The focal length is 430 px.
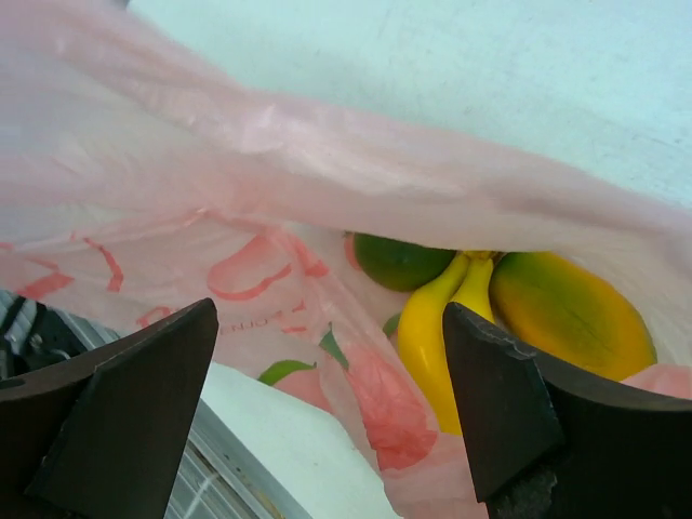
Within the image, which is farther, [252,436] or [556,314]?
[252,436]

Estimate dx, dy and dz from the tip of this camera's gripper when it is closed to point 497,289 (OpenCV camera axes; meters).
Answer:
(0.113, 0.000, 0.147)

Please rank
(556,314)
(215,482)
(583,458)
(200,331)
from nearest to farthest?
(583,458), (200,331), (556,314), (215,482)

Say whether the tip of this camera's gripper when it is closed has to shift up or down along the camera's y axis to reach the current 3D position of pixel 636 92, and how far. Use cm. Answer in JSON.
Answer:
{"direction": "up", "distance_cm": 14.0}

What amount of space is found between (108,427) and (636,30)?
1.298 ft

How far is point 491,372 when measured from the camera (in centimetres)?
10.3

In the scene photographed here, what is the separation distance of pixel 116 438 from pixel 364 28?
1.350 feet

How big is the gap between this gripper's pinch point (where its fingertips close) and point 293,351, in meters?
0.194

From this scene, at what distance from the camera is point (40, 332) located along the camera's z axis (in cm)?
45.3

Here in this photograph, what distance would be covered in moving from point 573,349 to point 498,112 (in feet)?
0.621

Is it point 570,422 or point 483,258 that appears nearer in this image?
point 570,422

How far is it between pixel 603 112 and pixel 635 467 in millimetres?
321

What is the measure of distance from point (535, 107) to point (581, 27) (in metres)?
0.069

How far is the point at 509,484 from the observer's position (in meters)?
0.092

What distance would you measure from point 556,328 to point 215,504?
33.1 cm

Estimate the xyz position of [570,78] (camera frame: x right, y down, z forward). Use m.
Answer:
(0.170, -0.142, 0.317)

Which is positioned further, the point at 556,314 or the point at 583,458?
the point at 556,314

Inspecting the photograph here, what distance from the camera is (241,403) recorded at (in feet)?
1.273

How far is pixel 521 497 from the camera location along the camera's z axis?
86 millimetres

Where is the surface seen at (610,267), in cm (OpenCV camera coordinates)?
(17.8, 0.1, 28.2)

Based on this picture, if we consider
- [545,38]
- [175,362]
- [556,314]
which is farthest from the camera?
[545,38]

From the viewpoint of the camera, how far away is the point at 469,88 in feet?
1.142

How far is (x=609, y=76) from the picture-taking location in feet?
1.007

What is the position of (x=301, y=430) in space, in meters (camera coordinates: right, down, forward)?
(-0.039, 0.141, 0.360)

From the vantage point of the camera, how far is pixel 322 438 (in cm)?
35.1

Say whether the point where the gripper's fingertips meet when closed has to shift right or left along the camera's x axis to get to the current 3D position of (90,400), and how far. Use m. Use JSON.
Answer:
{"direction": "left", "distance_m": 0.041}

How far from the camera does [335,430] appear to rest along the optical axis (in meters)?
0.347
